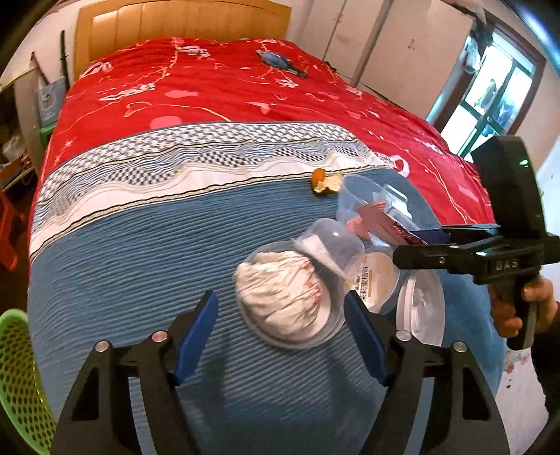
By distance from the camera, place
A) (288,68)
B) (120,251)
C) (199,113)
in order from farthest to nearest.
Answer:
1. (288,68)
2. (199,113)
3. (120,251)

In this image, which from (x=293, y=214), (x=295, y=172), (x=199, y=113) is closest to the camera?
(x=293, y=214)

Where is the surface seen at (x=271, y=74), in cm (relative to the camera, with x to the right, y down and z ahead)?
(-3.9, -75.3, 78.4)

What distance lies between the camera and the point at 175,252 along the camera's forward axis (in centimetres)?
17.5

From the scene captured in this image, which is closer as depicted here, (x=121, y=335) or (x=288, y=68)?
(x=121, y=335)

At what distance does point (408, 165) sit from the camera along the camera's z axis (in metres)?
0.47

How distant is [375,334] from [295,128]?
40.6 cm

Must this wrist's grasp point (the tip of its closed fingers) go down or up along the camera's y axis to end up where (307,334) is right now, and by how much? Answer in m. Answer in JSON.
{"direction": "down", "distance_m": 0.042}

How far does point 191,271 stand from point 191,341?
103mm

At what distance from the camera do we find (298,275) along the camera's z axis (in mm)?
137

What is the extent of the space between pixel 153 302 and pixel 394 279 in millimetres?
191

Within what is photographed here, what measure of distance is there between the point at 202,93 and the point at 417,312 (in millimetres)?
593

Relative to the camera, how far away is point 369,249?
6.95 inches

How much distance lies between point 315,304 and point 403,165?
0.49m

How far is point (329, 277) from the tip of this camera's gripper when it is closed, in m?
0.08

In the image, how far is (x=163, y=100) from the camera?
36.9 centimetres

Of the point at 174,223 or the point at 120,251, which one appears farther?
the point at 174,223

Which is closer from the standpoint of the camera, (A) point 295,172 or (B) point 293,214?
(B) point 293,214

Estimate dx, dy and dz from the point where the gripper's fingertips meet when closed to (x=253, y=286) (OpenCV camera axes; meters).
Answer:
(-0.016, -0.004, 0.004)

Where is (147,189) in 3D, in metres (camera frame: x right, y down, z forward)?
(-0.151, -0.056, 0.210)

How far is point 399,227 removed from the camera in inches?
5.87

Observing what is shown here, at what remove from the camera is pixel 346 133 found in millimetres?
445

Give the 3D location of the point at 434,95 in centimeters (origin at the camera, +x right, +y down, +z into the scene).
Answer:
(121.1, -111.5, 106.6)

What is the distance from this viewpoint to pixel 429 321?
0.16 meters

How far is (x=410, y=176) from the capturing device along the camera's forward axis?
1.409 ft

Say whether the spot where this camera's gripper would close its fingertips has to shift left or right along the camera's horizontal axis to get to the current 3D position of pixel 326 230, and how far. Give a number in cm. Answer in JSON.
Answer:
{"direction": "right", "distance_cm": 3.7}

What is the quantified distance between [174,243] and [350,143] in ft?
1.34
